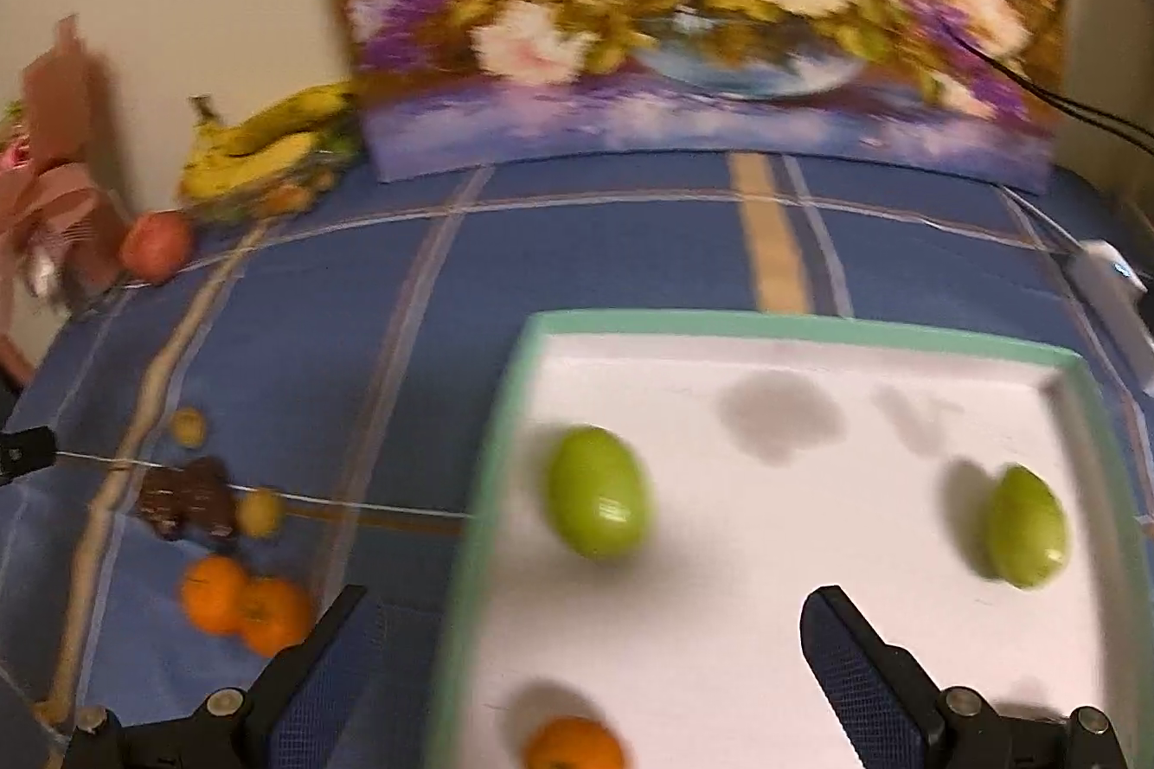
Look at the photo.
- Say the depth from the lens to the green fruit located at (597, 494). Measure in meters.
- 0.183 m or so.
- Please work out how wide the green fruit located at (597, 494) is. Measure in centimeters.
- Probably around 3.9 cm.
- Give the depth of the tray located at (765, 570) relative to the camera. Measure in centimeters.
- 19.4 cm or so.
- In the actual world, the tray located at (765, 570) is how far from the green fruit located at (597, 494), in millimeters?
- That's roughly 74 mm.
